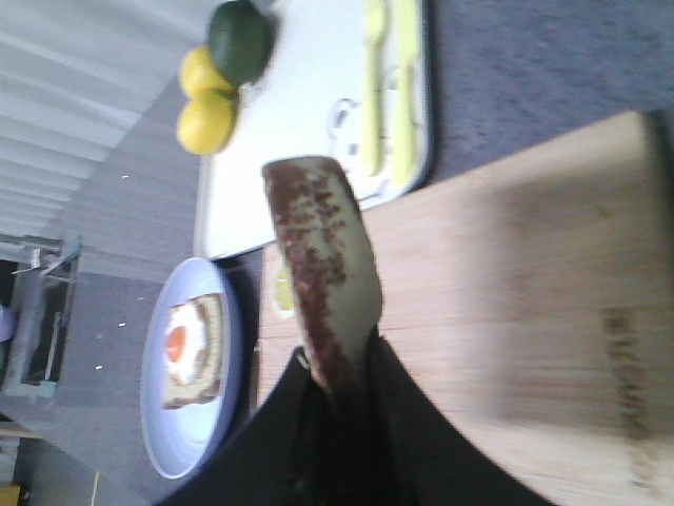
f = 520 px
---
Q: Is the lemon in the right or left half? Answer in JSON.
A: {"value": "left"}
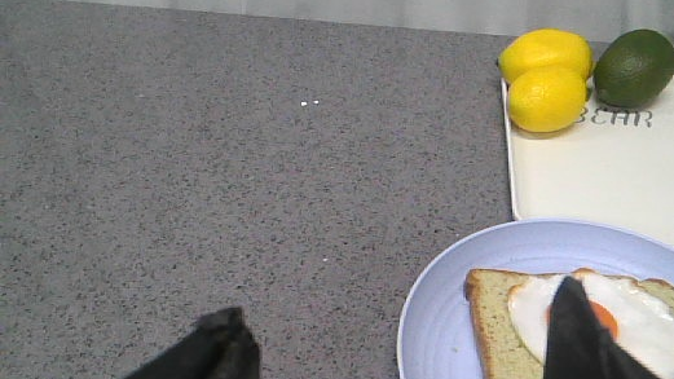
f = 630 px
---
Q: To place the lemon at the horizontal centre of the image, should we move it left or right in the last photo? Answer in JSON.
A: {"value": "left"}
